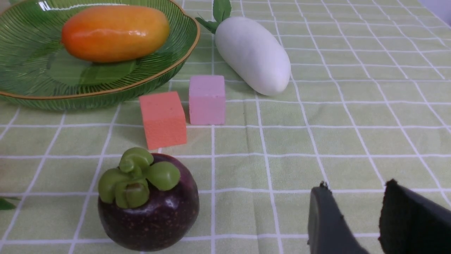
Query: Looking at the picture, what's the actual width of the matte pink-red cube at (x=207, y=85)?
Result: Approximately 3.4 centimeters.
